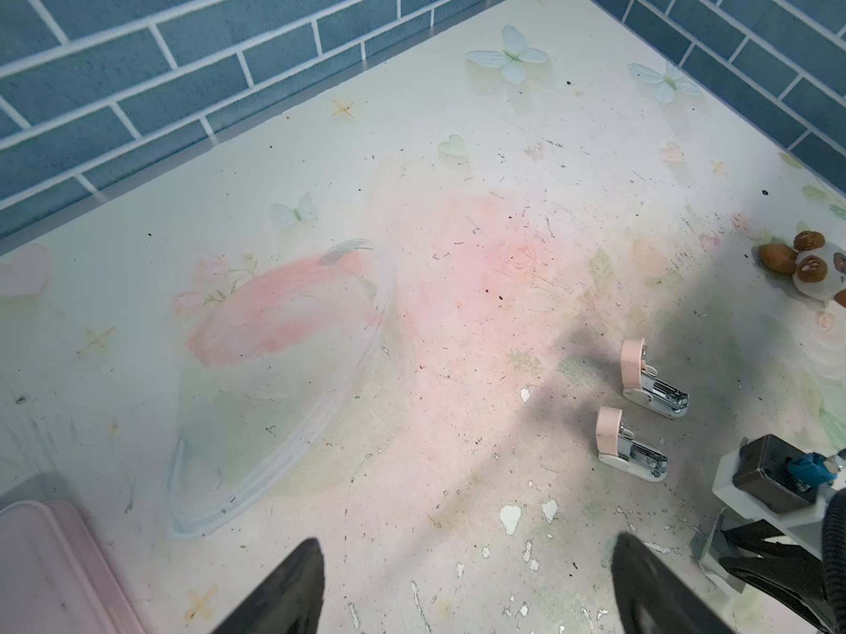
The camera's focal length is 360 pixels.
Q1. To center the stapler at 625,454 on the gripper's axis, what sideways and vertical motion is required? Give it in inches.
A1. You'd move 5.5 inches to the right and 5.1 inches down.

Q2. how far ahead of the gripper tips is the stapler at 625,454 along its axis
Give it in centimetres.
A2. About 17.2 centimetres.

